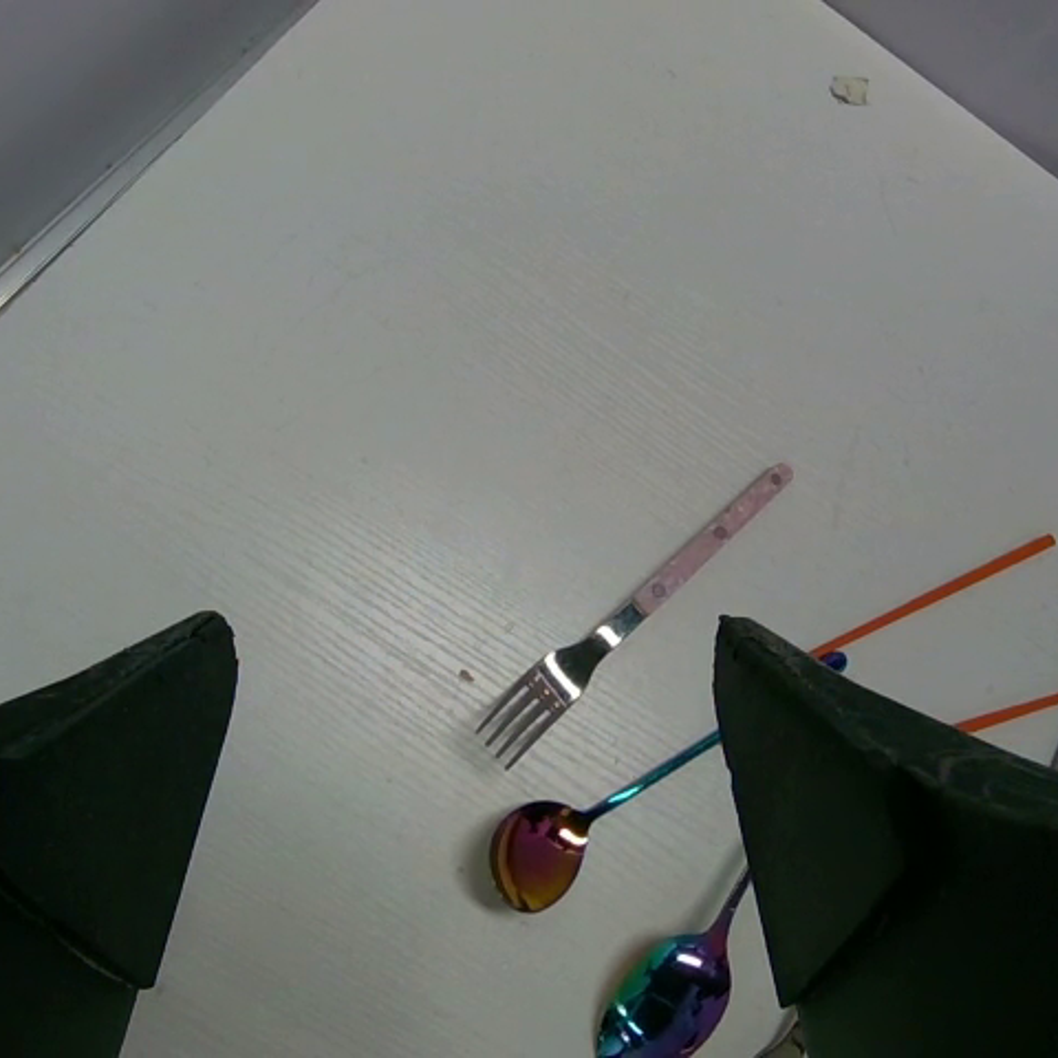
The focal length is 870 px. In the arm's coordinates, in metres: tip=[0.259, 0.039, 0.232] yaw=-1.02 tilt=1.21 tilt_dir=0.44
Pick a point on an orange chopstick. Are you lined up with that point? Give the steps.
Orange chopstick: at (1039, 545)
Where the gripper would land if it went straight down: (331, 737)
Gap right in the image ≈ 0.379 m
Gap up in the image ≈ 0.113 m
Image right, in the arm's axes = (cos(yaw), sin(yaw)) = (cos(-1.02), sin(-1.02)) = (0.523, -0.852)
Image up, in the arm's axes = (-sin(yaw), cos(yaw)) = (0.852, 0.523)
Move = gap right * image right + gap up * image up = 0.379 * (0.523, -0.852) + 0.113 * (0.852, 0.523) = (0.294, -0.264) m
Target = tip + move = (0.259, 0.039) + (0.294, -0.264) = (0.553, -0.225) m
Length of the move = sqrt(0.294^2 + (-0.264)^2) = 0.395 m
Lined up (within 0.02 m)? 0.395 >= 0.02, so no
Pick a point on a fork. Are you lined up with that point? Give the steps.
Fork: at (545, 693)
Where the gripper would land if it went straight down: (331, 737)
Gap right in the image ≈ 0.092 m
Gap up in the image ≈ 0.022 m
Image right, in the arm's axes = (cos(yaw), sin(yaw)) = (cos(-1.02), sin(-1.02)) = (0.523, -0.852)
Image up, in the arm's axes = (-sin(yaw), cos(yaw)) = (0.852, 0.523)
Move = gap right * image right + gap up * image up = 0.092 * (0.523, -0.852) + 0.022 * (0.852, 0.523) = (0.067, -0.067) m
Target = tip + move = (0.259, 0.039) + (0.067, -0.067) = (0.326, -0.028) m
Length of the move = sqrt(0.067^2 + (-0.067)^2) = 0.095 m
Lined up (within 0.02 m)? 0.095 >= 0.02, so no
